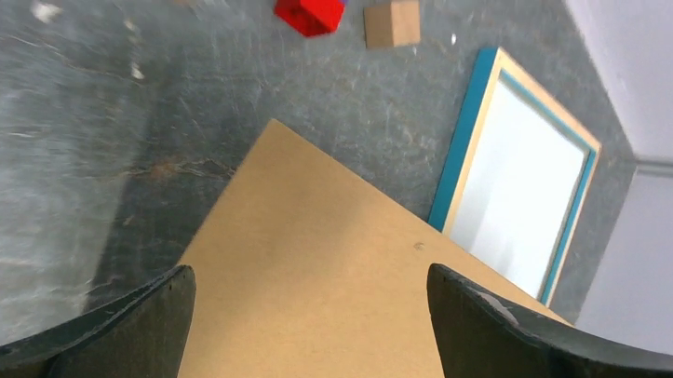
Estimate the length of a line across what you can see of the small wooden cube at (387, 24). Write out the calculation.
True size ~ 4.0 cm
Edge pixels: (365, 26), (418, 22)
Size in the image = sqrt((418 - 365)**2 + (26 - 22)**2) = 53 px
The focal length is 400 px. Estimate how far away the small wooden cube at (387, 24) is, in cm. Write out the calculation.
Depth = focal length * true size / size in the image = 400 * 4.0 / 53 = 30.2 cm
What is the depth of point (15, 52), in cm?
19.1
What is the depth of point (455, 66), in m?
0.384
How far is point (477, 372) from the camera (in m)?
0.104
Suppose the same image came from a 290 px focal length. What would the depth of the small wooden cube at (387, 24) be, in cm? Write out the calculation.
Depth = focal length * true size / size in the image = 290 * 4.0 / 53 = 21.9 cm
